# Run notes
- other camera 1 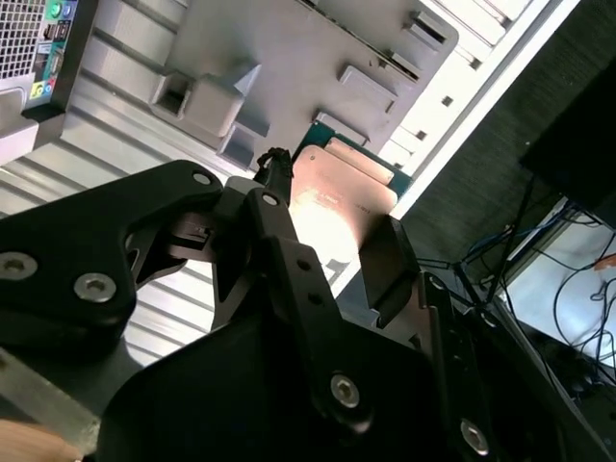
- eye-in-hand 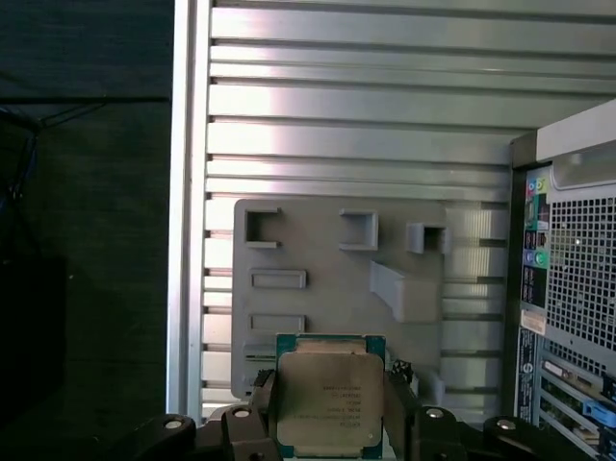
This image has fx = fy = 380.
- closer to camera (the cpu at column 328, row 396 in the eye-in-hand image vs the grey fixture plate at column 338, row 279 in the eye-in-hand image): The cpu
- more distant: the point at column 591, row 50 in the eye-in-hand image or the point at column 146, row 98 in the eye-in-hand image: The point at column 146, row 98 in the eye-in-hand image
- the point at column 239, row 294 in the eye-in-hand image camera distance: 15.4 inches
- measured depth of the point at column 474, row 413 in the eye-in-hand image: 16.0 inches
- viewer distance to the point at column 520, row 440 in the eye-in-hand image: 4.0 inches
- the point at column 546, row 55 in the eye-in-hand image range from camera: 15.6 inches
